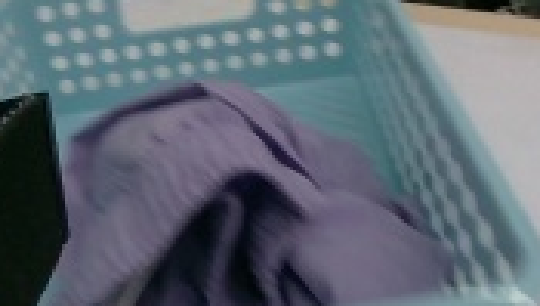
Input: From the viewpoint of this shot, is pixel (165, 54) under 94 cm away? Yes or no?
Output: yes
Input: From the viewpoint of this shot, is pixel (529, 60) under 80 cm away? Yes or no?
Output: yes
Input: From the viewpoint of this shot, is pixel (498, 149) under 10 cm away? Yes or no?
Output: no
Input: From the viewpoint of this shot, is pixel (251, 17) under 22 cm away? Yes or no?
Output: no
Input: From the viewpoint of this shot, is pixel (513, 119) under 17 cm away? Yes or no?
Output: no
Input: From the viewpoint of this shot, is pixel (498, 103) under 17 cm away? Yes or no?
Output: no
